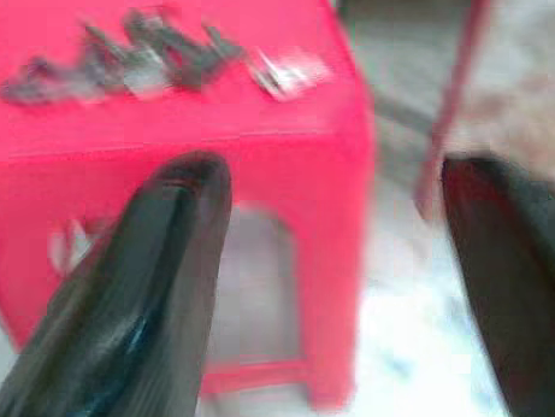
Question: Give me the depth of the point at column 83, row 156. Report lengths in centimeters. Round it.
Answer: 26

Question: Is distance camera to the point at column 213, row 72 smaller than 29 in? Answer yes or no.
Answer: yes

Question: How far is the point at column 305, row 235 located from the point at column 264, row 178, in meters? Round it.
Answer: 0.05

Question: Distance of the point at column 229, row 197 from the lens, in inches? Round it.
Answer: 4

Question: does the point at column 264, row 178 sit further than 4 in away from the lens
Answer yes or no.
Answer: yes

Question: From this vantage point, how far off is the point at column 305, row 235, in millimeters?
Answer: 306

